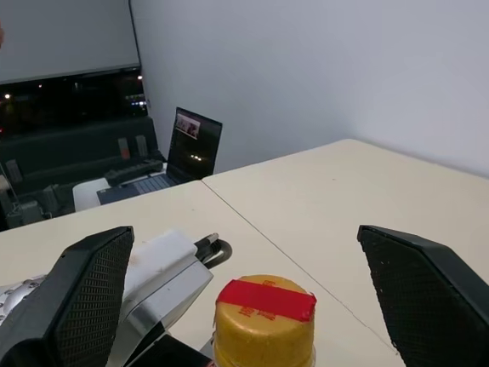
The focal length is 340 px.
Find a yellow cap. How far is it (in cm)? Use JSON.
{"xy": [263, 349], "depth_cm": 9.0}
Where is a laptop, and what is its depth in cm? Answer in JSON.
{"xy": [196, 134], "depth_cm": 93.8}
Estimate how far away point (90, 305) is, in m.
0.07
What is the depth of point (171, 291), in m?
0.13
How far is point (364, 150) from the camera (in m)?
0.71
